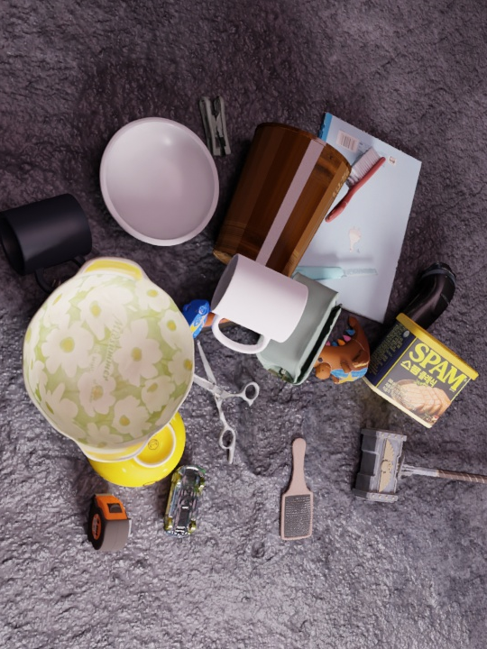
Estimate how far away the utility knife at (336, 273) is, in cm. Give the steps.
Edges: (294, 272), (376, 273)
Real span across the line of sight: about 11.2 cm
Span in pixels = sqrt((376 - 294)^2 + (273 - 272)^2) = 82 px
Focal length: about 830 px
Depth = focal length * real span / span in pixels = 830 * 11.2 / 82 = 113.4 cm
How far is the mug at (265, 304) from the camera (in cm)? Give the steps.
Edges: (274, 270), (235, 351)
Real span across the line of sight: about 10.6 cm
Span in pixels = sqrt((274 - 235)^2 + (351 - 270)^2) = 90 px
Depth = focal length * real span / span in pixels = 830 * 10.6 / 90 = 97.8 cm
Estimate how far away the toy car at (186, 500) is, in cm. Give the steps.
Edges: (191, 465), (177, 536)
Real span across the line of sight: about 8.9 cm
Span in pixels = sqrt((191 - 177)^2 + (536 - 465)^2) = 72 px
Depth = focal length * real span / span in pixels = 830 * 8.9 / 72 = 102.6 cm
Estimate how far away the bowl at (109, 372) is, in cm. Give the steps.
Edges: (44, 418), (169, 294)
Real span across the line of sight: about 19.2 cm
Span in pixels = sqrt((169 - 44)^2 + (418 - 294)^2) = 176 px
Depth = focal length * real span / span in pixels = 830 * 19.2 / 176 = 90.5 cm
